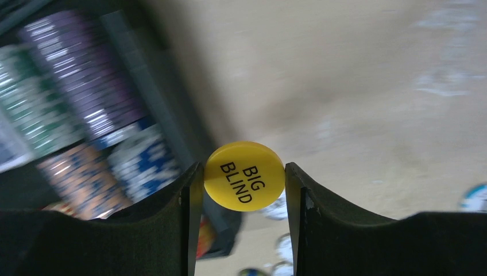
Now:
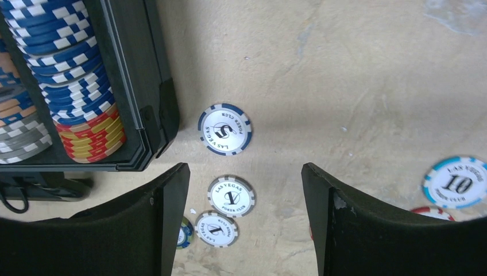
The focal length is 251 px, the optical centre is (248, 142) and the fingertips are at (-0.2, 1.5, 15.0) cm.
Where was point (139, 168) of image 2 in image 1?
[230, 254]
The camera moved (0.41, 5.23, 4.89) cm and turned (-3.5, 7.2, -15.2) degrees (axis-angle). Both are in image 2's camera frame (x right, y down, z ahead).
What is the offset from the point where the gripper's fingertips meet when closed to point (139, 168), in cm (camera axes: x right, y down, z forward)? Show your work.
Same point in image 1: (230, 254)
Lens distortion: small
Without the rotation = (230, 254) rotated by (3.5, -7.2, 15.2) degrees = (172, 226)
Parallax in y = 226 - 168 = 58 px
Pixels from centre = 226 - 142 = 84 px
Depth = (focal length · move down - pixels from centre · move ahead) / parallax = (251 · 5.23 - 84 · 4.89) / 58 = (1312.73 - 410.76) / 58 = 901.97 / 58 = 15.6 cm
Right of the camera = (x - centre x) · depth / focal length = (139 - 248) · 15.6 / 251 = -6.8 cm
Down from the camera = (y - centre y) · depth / focal length = (168 - 142) · 15.6 / 251 = 1.6 cm
Offset = (right, down, depth) - fingertips = (-6.8, 1.6, 15.6) - (-0.2, 1.5, 15.0) = (-6.6, 0.1, 0.6) cm
Between the fingers? no
